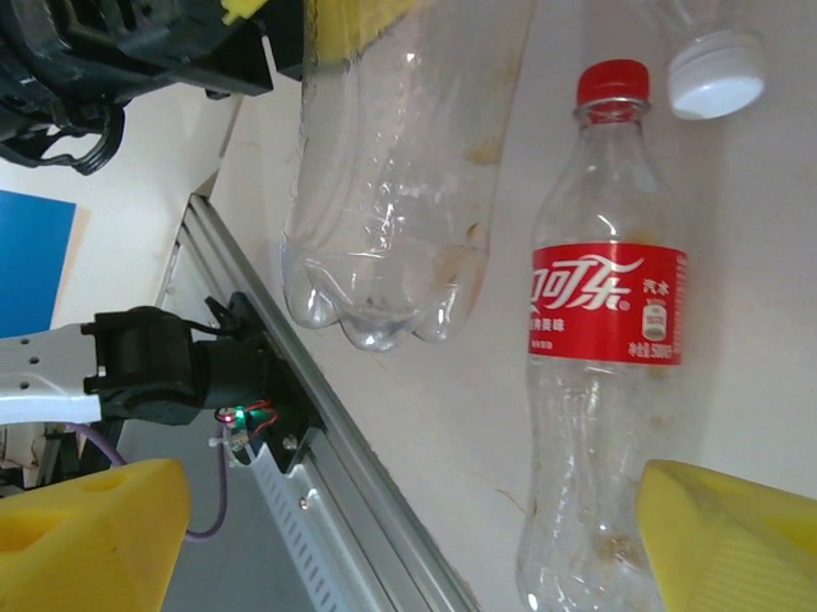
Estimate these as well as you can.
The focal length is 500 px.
Which direction, left or right, in the image should the aluminium rail at pixel (x=332, y=446) be carried to place it onto the loose white cap at pixel (x=718, y=73)? Answer: Right
If someone wrongly assumed the aluminium rail at pixel (x=332, y=446) and the loose white cap at pixel (x=718, y=73) were equally far from the camera, would they underestimate or overestimate how big the aluminium rail at pixel (x=332, y=446) is compared with the loose white cap at pixel (x=718, y=73)? Answer: Underestimate
Would tapping the loose white cap at pixel (x=718, y=73) from the right move it closer to the middle of the image? Answer: Yes
If they were exactly equal in size, which would fill more of the frame: the loose white cap at pixel (x=718, y=73) or the aluminium rail at pixel (x=332, y=446)? Answer: The loose white cap
